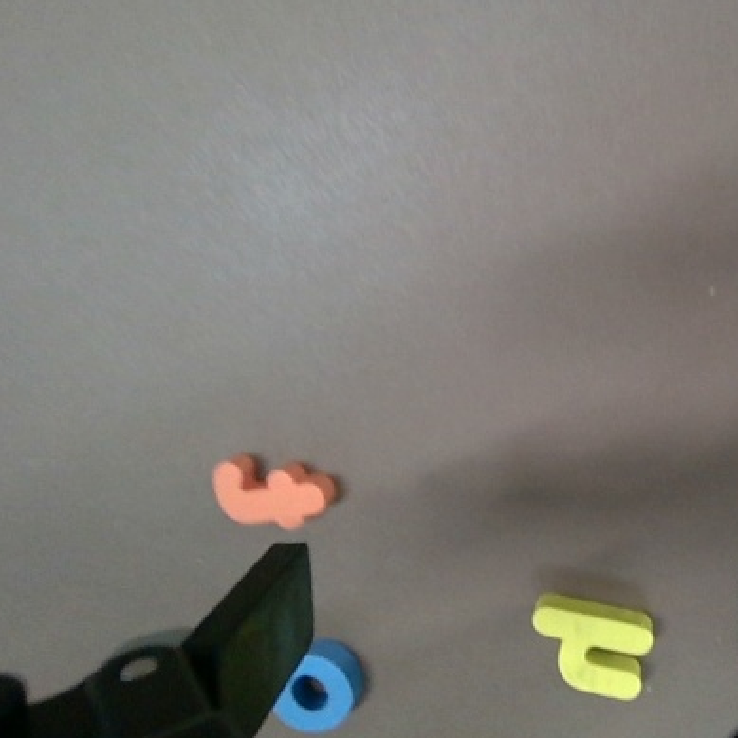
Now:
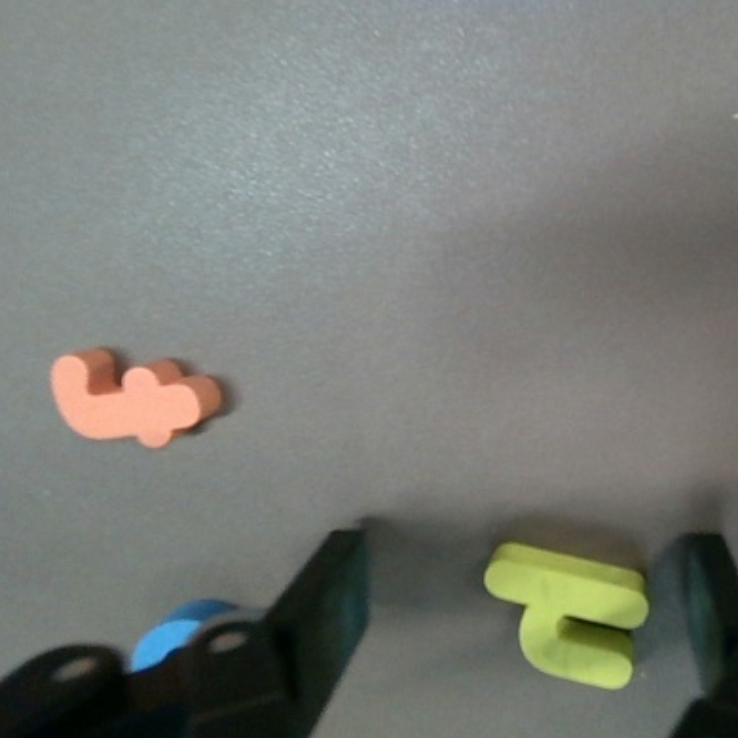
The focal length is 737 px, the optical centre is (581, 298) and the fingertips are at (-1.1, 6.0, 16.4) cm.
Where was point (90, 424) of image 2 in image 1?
[241, 512]
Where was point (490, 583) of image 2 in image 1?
[536, 623]
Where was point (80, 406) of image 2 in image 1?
[234, 500]
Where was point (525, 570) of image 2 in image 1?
[562, 613]
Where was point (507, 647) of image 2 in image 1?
[549, 671]
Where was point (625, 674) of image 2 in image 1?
[636, 688]
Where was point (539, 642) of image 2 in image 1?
[573, 666]
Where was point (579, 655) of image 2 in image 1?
[602, 675]
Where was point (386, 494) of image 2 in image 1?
[459, 555]
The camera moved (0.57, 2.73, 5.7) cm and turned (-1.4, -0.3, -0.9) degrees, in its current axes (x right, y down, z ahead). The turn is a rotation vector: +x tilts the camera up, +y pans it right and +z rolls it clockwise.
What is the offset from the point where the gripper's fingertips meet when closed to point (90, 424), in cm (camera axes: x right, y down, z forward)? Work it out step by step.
Match in image 1: (241, 512)
Lens distortion: small
Without the rotation = (241, 512) rotated by (1.4, 0.3, 0.9) degrees = (245, 487)
Disparity in x = 245 − 90 = 155 px
Pixels from centre = 245 − 581 = -336 px
Depth = (focal length × move right − pixels from centre × move ahead) / disparity = (737 × 0.57 − (-336) × 5.7) / 155 = (420.09 − (-1915.2)) / 155 = 2335.29 / 155 = 15.1 cm
Right of the camera = (x − centre x) × depth / focal length = (90 − 581) × 15.1 / 737 = -10.1 cm
Down from the camera = (y − centre y) × depth / focal length = (424 − 298) × 15.1 / 737 = 2.6 cm
Offset = (right, down, depth) − fingertips = (-10.1, 2.6, 15.1) − (-1.1, 6.0, 16.4) = (-9.0, -3.4, -1.3) cm
Between the fingers? no
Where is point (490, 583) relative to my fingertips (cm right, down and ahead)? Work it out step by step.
Match in image 1: (536, 623)
Lens distortion: small
Without the rotation = (536, 623) rotated by (1.4, 0.3, 0.9) degrees = (535, 601)
Disparity in x = 535 − 490 = 45 px
Pixels from centre = 535 − 581 = -46 px
Depth = (focal length × move right − pixels from centre × move ahead) / disparity = (737 × 0.57 − (-46) × 5.7) / 45 = (420.09 − (-262.2)) / 45 = 682.29 / 45 = 15.2 cm
Right of the camera = (x − centre x) × depth / focal length = (490 − 581) × 15.2 / 737 = -1.9 cm
Down from the camera = (y − centre y) × depth / focal length = (583 − 298) × 15.2 / 737 = 5.9 cm
Offset = (right, down, depth) − fingertips = (-1.9, 5.9, 15.2) − (-1.1, 6.0, 16.4) = (-0.8, -0.1, -1.2) cm
Between the fingers? yes
